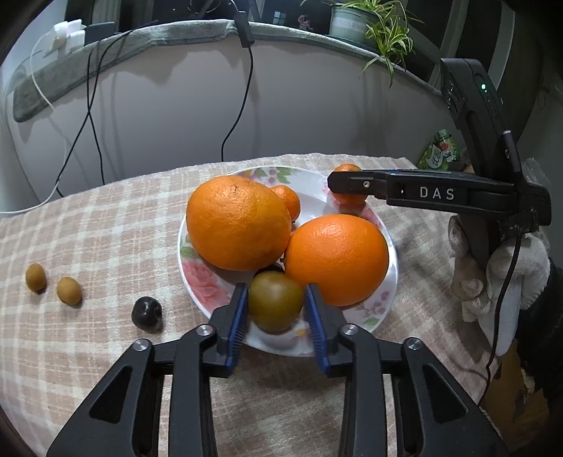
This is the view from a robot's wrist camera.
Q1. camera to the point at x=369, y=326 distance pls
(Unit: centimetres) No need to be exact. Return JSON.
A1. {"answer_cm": 13}

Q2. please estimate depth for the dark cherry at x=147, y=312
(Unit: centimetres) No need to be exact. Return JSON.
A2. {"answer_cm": 12}

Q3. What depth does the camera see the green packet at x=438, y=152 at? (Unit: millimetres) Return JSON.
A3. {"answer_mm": 584}

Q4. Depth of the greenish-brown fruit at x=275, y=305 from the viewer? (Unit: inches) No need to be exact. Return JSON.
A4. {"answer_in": 4}

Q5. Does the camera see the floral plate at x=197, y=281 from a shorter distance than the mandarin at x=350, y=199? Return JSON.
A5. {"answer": true}

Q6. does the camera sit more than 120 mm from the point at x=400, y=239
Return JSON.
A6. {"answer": true}

